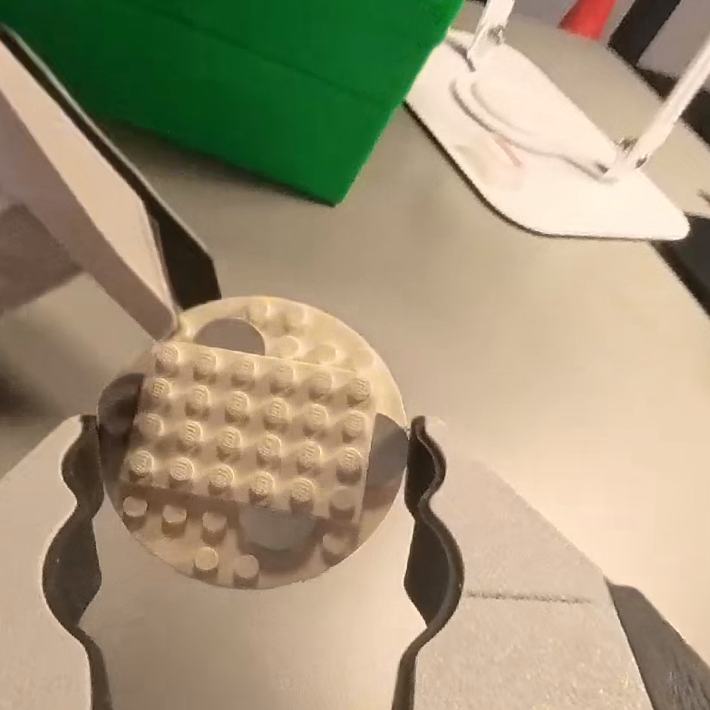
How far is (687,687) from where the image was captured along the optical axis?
78mm

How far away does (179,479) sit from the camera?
0.134 metres

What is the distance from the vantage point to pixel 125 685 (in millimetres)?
155

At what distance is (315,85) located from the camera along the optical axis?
0.314 m

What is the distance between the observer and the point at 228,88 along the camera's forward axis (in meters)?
0.315

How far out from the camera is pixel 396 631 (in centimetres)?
20.0
